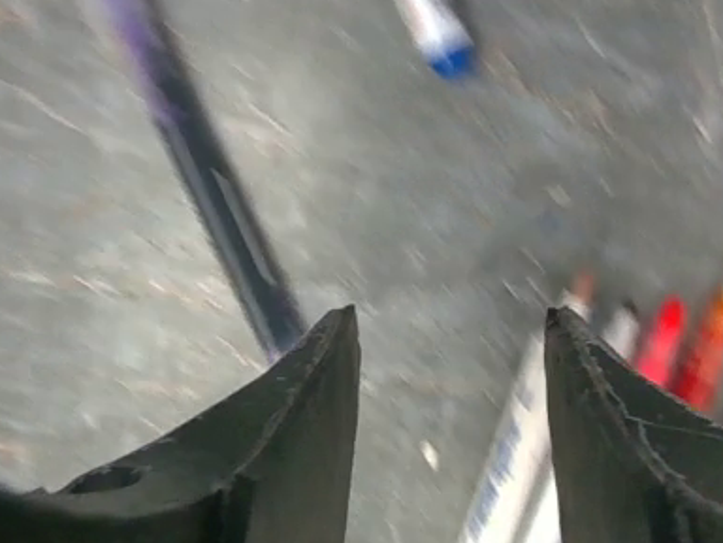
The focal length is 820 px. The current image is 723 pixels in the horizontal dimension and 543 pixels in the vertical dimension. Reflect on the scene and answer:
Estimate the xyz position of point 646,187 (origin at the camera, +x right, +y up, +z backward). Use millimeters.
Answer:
(70, 20, -192)

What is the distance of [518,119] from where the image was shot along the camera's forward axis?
0.642ft

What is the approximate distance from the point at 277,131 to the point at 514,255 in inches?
2.65

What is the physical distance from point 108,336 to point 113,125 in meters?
0.056

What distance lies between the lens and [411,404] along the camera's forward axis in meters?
0.212

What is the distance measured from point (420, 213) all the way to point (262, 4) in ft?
0.214

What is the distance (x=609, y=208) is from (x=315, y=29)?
3.35 inches

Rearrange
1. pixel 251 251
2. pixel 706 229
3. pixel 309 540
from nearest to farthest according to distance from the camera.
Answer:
pixel 309 540, pixel 706 229, pixel 251 251

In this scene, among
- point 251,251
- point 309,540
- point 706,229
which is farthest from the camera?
point 251,251

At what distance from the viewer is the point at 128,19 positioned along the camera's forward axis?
0.211 metres

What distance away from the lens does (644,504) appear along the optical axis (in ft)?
0.218

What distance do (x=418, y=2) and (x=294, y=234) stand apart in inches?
2.59

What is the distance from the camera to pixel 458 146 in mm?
199

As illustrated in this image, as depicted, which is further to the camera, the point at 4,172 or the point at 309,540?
the point at 4,172

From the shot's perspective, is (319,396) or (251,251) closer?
(319,396)

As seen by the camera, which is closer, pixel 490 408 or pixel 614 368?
pixel 614 368

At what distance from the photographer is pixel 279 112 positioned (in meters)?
0.207

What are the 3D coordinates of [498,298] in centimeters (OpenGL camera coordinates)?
(3.5, -0.7, -20.3)

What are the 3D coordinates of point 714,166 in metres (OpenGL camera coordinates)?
(0.086, 0.025, -0.188)

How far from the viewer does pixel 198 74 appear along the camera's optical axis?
210mm

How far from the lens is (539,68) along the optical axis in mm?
193

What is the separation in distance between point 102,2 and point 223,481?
0.170 metres

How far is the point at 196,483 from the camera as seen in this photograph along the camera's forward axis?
75 millimetres
